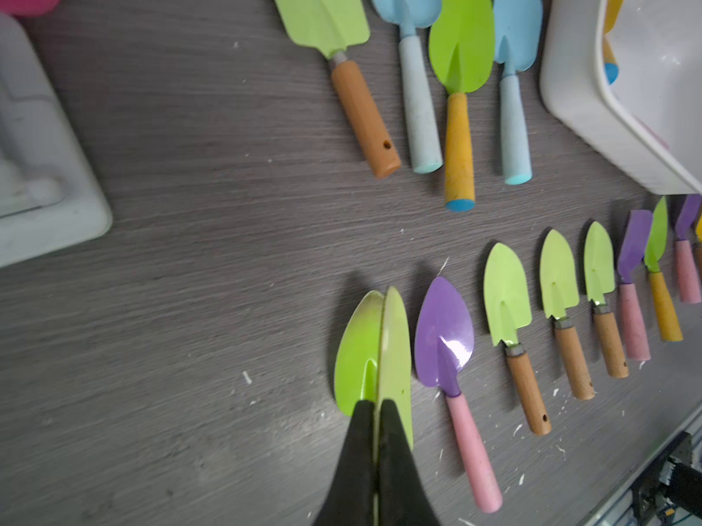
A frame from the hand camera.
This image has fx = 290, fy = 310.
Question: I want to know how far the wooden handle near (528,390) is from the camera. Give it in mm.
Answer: 300 mm

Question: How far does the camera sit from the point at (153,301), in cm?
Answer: 19.0 cm

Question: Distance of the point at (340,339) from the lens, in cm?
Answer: 23.9 cm

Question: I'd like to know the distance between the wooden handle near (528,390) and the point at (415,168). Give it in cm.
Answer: 24.5 cm

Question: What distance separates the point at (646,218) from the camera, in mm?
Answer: 388 mm

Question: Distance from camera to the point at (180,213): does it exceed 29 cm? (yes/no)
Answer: No

